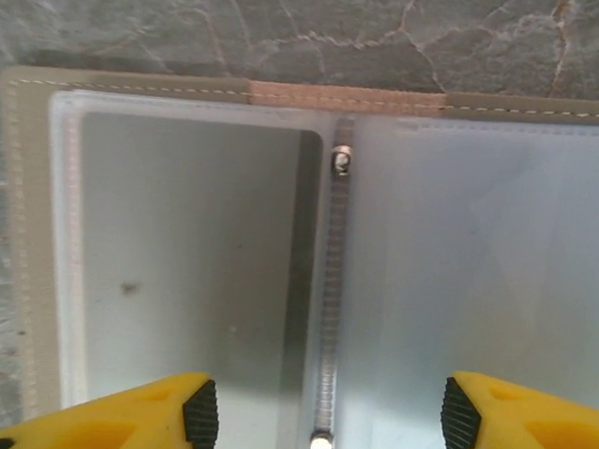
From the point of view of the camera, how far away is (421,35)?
9.2 cm

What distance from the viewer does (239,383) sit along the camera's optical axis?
0.11 m

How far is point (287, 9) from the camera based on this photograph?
0.317 ft

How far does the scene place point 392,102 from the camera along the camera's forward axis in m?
0.10

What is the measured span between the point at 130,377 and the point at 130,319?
1.6 centimetres

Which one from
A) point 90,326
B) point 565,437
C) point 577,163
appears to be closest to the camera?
point 565,437

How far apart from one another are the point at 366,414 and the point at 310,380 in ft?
0.05

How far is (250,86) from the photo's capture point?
3.98 inches

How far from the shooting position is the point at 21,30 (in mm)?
109

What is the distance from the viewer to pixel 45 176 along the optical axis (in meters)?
0.12

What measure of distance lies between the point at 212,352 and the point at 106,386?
0.101 feet

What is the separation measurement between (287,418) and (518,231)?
0.237 feet

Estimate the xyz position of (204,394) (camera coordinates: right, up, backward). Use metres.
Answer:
(-0.018, -0.033, -0.086)

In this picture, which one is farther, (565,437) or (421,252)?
(421,252)

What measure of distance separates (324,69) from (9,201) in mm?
89

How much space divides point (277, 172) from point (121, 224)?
0.04 m

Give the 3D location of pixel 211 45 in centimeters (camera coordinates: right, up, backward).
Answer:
(-2.0, 4.1, -10.1)

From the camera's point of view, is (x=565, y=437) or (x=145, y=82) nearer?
(x=565, y=437)

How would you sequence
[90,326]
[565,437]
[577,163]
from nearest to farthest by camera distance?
[565,437], [577,163], [90,326]

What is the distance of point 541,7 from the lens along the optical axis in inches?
3.42

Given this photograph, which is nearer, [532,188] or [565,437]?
[565,437]

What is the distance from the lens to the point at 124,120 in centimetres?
10.4

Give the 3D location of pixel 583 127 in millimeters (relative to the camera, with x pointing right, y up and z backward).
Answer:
(60, 21, -89)
